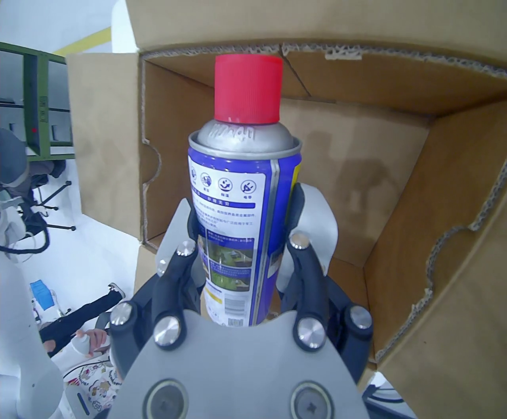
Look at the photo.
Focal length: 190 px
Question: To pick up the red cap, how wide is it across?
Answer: 0.032 meters

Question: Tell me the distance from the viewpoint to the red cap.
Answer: 0.083 meters

